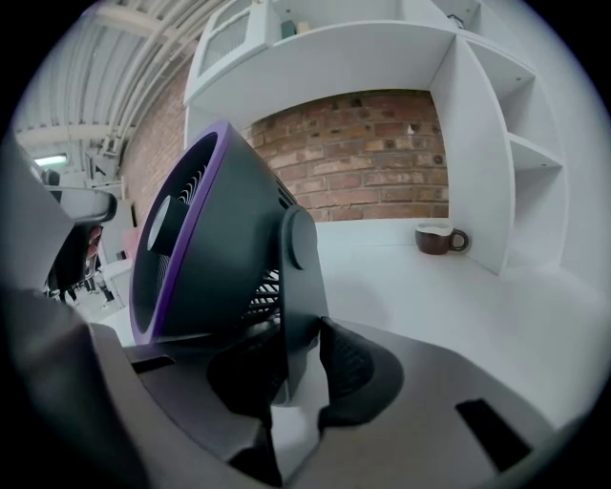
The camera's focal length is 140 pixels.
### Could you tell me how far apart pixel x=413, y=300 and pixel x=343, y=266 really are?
Roughly 16.8 centimeters.

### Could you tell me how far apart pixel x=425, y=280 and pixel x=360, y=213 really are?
Roughly 34.1 centimeters.

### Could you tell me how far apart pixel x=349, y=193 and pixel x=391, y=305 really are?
Roughly 42.0 centimeters.

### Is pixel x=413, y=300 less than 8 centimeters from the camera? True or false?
False.

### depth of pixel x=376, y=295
Roughly 20.7 centimeters.

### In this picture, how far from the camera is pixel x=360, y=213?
Roughly 50.0 centimeters.

